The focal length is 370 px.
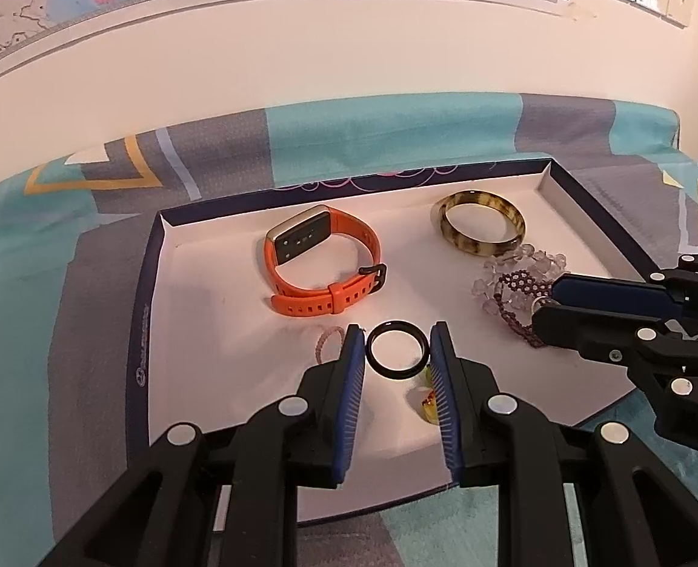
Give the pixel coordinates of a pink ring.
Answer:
[329,341]

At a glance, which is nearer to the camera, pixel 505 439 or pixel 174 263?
pixel 505 439

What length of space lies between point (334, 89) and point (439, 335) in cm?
25.2

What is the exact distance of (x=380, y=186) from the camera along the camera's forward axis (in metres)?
0.239

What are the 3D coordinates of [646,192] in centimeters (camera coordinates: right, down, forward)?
(29.6, -8.3, 27.7)

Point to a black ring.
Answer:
(396,335)

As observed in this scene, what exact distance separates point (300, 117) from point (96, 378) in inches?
9.45

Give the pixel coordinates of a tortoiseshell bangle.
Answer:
[483,229]

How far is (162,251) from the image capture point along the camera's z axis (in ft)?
0.682

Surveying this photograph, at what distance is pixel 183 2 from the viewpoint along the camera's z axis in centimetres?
19.7

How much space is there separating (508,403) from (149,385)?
0.150 m

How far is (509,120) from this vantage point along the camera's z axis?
324 millimetres

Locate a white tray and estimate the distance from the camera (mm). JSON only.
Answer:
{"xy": [210, 323], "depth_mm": 193}

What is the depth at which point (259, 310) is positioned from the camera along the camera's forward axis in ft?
0.656

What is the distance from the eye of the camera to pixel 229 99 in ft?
0.876

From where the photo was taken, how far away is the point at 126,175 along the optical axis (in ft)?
0.858

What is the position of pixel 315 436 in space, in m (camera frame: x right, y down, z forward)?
(-0.008, 0.034, 0.078)

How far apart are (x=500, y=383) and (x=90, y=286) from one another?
0.255 m

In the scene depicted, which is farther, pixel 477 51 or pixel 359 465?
pixel 477 51

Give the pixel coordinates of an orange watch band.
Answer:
(325, 269)

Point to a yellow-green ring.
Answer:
(428,399)

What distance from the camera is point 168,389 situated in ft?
0.548
